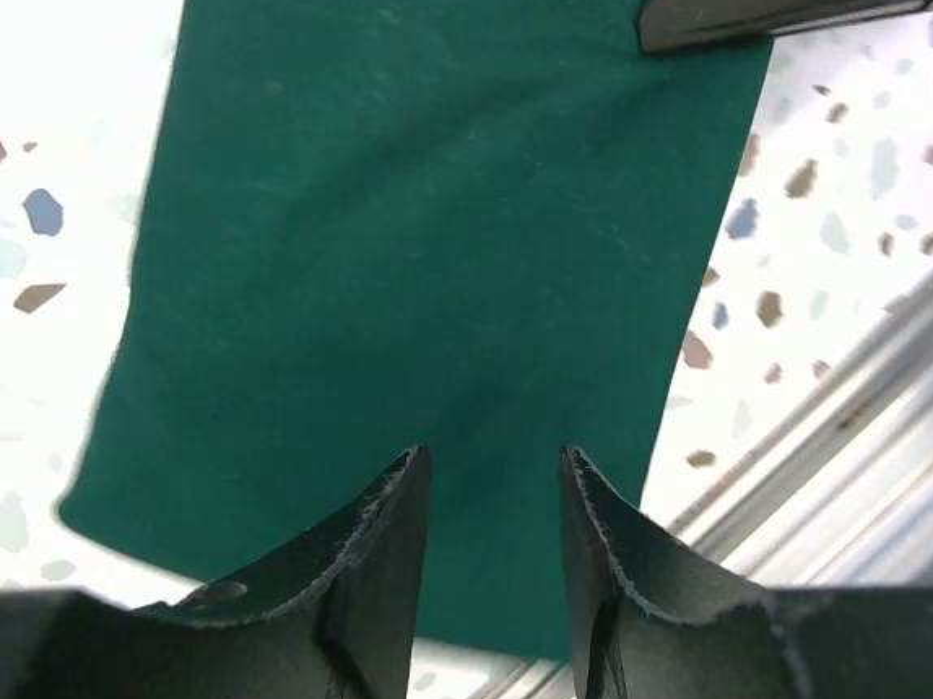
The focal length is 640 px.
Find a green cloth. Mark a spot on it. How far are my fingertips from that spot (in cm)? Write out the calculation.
Where the fingertips would meet: at (495, 454), depth ~ 14.8 cm
Green cloth: at (434, 205), depth ~ 23.8 cm
Ahead = object depth - fingertip depth = 23.8 - 14.8 = 9.0 cm
Right of the fingertips ~ -2.8 cm
Down from the fingertips ~ -7.8 cm
Distance = sqrt(ahead**2 + right**2 + down**2) = sqrt(9.0**2 + (-2.8)**2 + (-7.8)**2) = 12.2 cm
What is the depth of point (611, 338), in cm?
26.8
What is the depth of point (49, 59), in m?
0.207
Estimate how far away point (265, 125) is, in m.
0.221
